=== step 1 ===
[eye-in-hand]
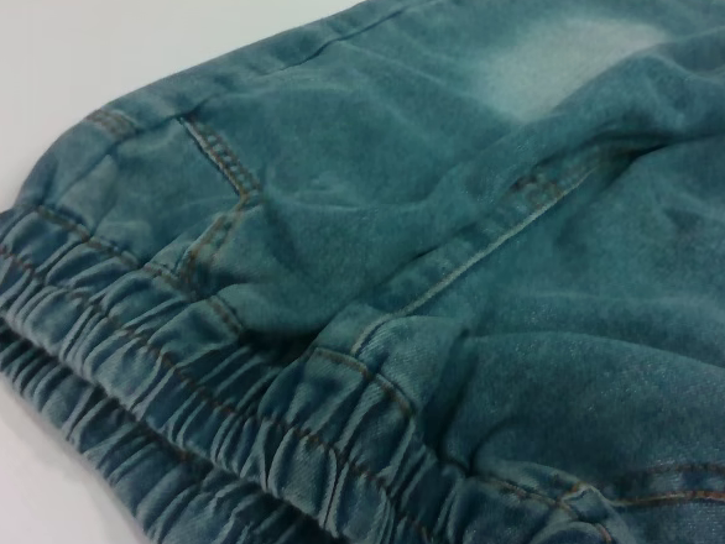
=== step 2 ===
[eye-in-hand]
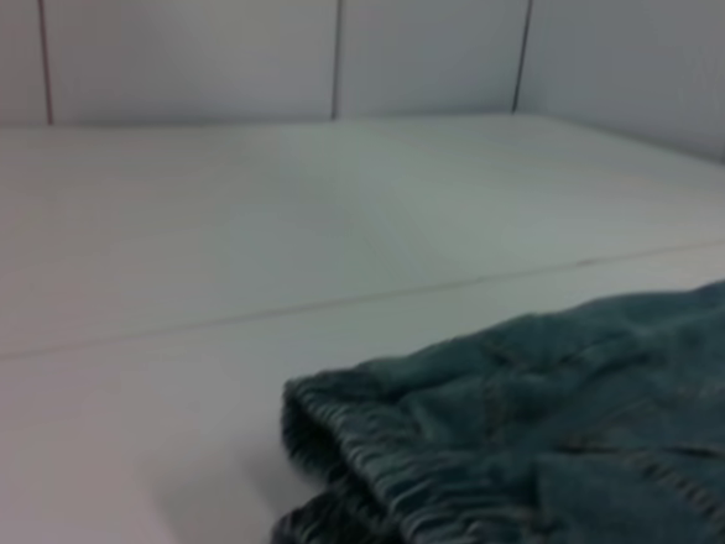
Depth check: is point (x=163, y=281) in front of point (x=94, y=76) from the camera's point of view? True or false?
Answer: true
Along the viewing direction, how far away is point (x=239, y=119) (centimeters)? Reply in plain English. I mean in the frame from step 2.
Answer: It's 106.6 centimeters away.
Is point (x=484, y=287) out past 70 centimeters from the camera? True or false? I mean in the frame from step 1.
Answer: false
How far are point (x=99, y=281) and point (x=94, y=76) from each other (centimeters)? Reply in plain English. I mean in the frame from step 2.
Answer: Roughly 52.4 centimeters.
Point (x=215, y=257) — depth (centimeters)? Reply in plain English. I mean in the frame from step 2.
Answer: About 57.4 centimeters from the camera.
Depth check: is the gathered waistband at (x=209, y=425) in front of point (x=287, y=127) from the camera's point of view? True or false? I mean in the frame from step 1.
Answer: true
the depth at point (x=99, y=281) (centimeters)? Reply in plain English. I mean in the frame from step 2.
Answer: Its depth is about 51.5 centimeters.
